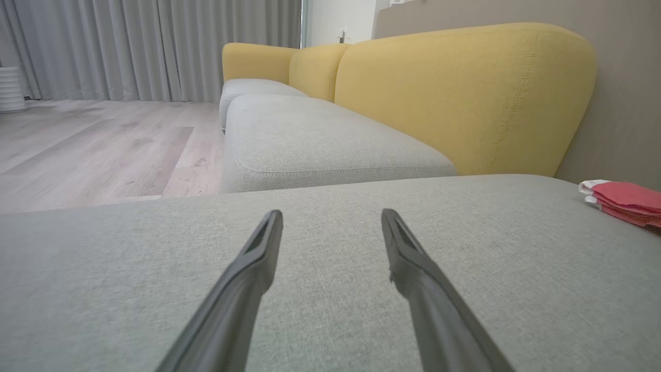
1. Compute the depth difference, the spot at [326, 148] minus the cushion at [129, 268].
39.1 cm
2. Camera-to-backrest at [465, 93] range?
66.2 cm
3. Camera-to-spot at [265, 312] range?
14.5 cm
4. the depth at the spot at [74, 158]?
124.7 cm
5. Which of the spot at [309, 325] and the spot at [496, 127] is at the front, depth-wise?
the spot at [309, 325]
